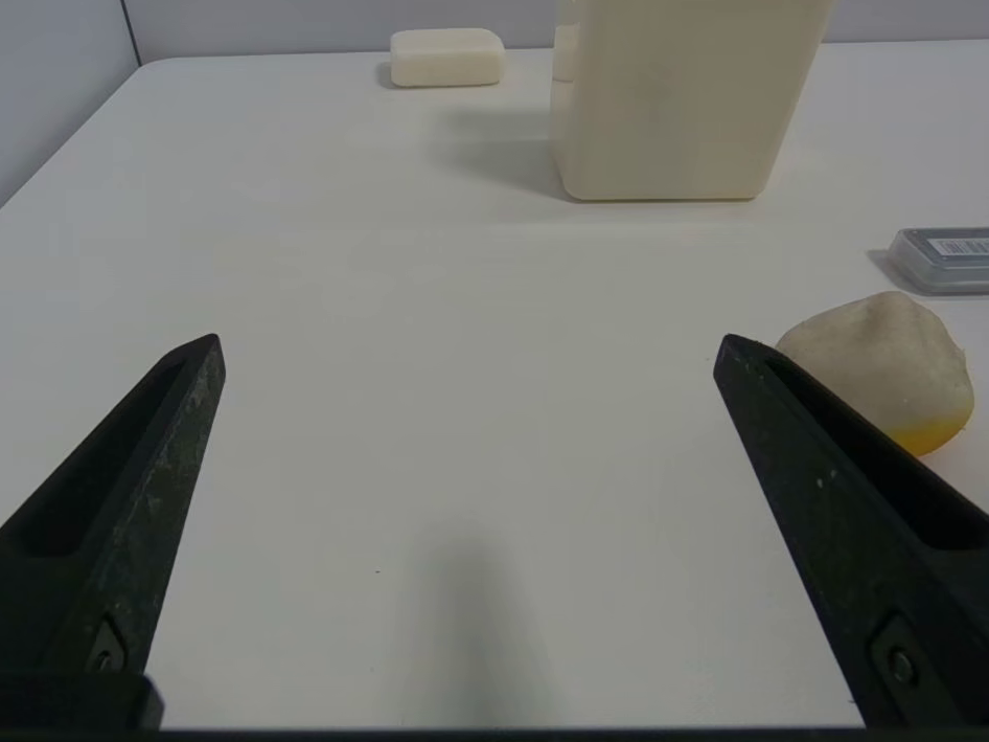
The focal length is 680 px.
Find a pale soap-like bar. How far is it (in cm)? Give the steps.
Location: (446, 59)
Edges: (389, 59), (504, 56)
Size in the image = sqrt((504 - 389)**2 + (59 - 56)**2) = 115 px
Physical size ~ 8.5 cm
Depth = focal length * physical size / size in the image = 680 * 8.5 / 115 = 50.3 cm
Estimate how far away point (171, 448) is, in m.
0.09
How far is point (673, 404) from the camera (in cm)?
26.1
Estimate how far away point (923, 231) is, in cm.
31.3
